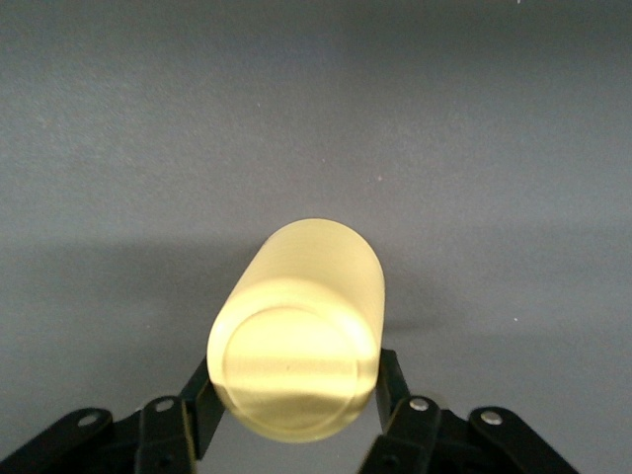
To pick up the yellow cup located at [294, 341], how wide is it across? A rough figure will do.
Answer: 56 mm.
